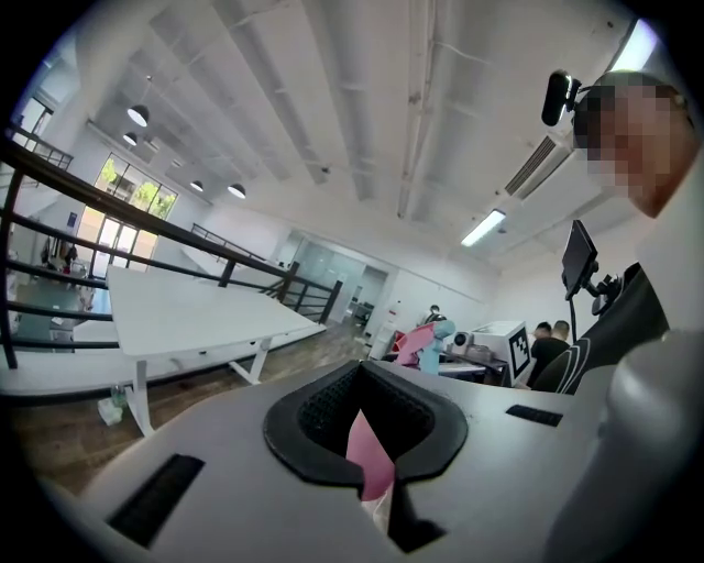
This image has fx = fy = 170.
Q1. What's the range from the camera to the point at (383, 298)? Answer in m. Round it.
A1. 6.2

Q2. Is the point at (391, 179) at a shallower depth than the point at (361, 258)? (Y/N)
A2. Y

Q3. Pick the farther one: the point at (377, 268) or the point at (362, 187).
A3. point at (377, 268)

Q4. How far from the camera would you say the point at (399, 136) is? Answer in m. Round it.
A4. 2.3

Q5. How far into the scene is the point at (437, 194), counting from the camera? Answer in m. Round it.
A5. 3.1

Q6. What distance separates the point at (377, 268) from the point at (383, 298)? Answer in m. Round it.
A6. 1.2

